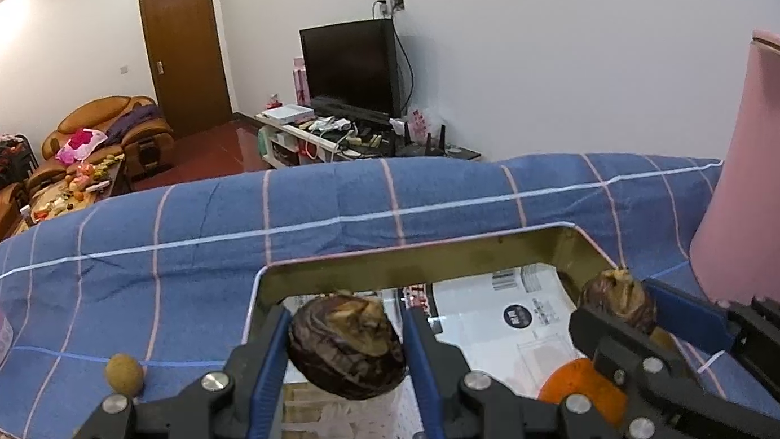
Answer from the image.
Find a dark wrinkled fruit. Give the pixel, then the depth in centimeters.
[347, 344], 9.9 centimeters
